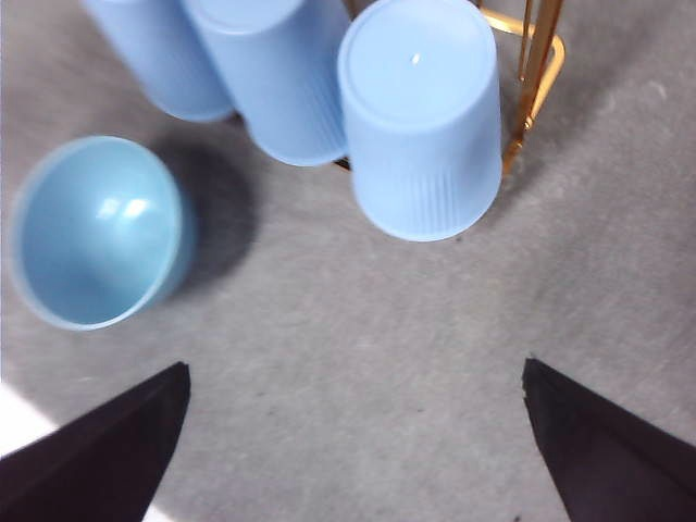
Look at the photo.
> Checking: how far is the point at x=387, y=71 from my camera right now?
17.6 cm
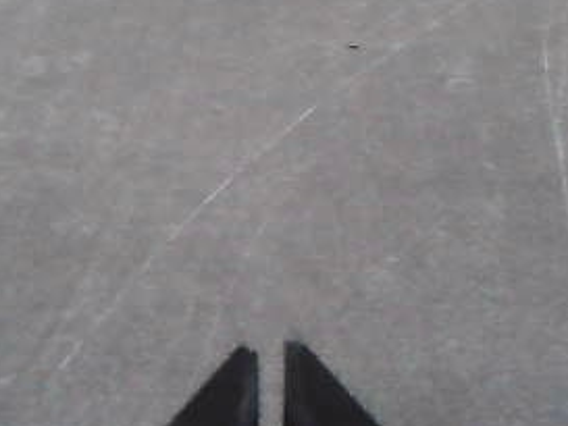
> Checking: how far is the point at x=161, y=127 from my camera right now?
38.4 cm
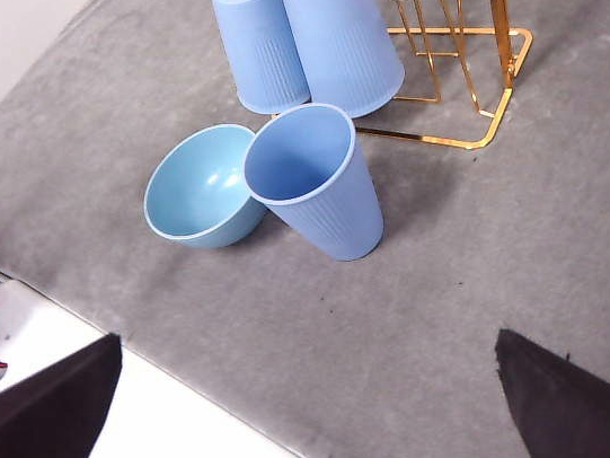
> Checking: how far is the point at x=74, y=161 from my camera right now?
65.0 cm
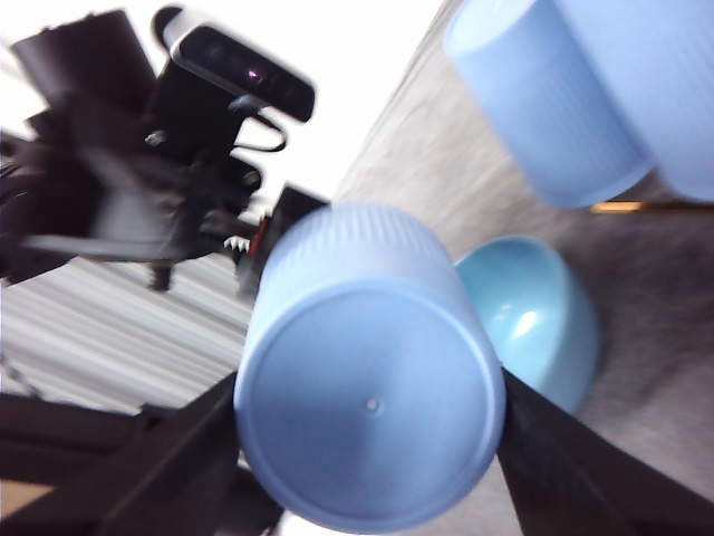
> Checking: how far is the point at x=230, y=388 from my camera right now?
11.1 cm
